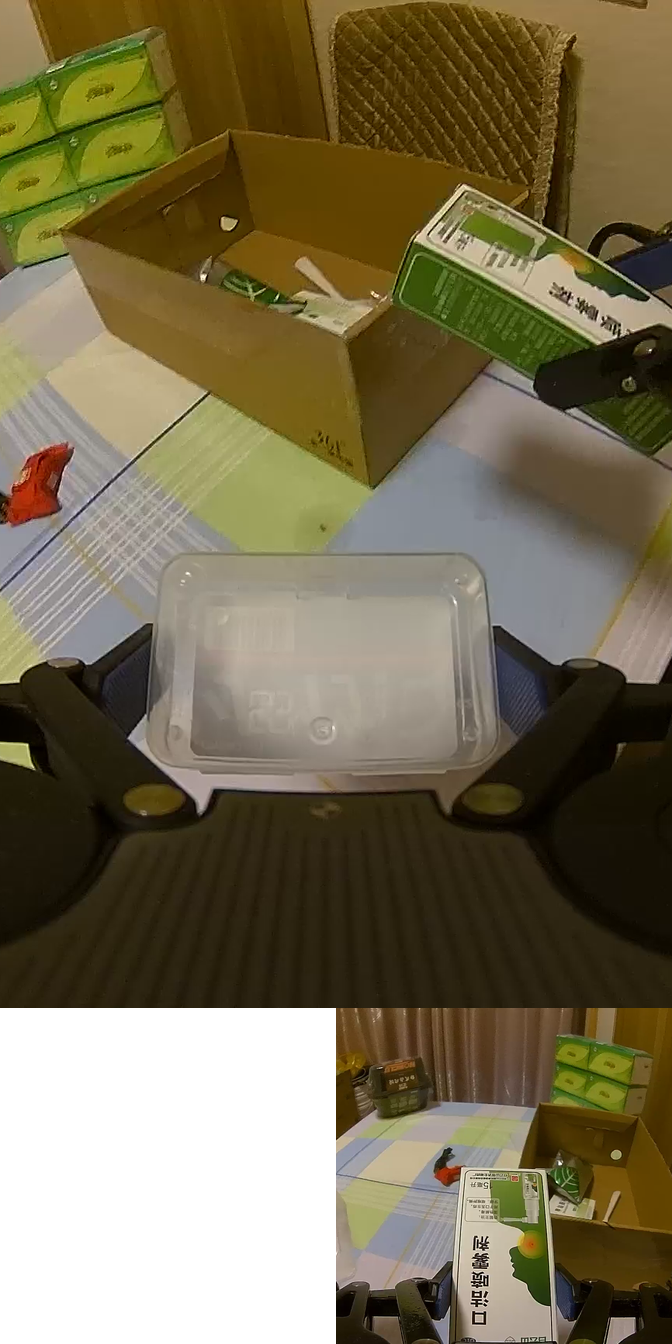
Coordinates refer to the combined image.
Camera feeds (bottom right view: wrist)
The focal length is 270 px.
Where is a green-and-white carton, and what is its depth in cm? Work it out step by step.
Position in the image: (504, 1243)
Edge pixels: (454, 1255), (553, 1253)
Span in the image = √((553 - 454)² + (1255 - 1253)²) = 99 px
Actual span ≈ 4.9 cm
Depth = focal length · actual span / span in the image = 270 · 4.9 / 99 = 13.4 cm
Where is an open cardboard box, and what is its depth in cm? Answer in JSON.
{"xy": [612, 1243], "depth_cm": 26.4}
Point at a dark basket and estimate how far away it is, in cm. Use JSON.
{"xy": [400, 1088], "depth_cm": 71.3}
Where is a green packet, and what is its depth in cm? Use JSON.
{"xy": [569, 1178], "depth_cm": 42.6}
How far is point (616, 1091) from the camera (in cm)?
55.9
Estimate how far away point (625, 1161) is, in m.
0.547
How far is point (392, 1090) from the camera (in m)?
0.704
